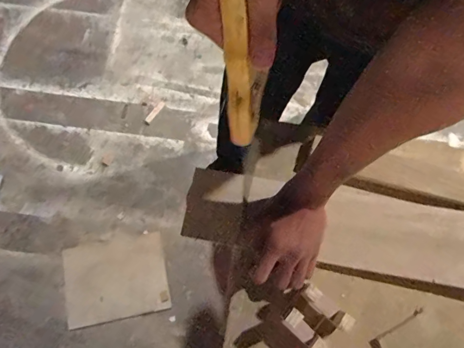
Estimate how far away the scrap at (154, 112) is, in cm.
139.6
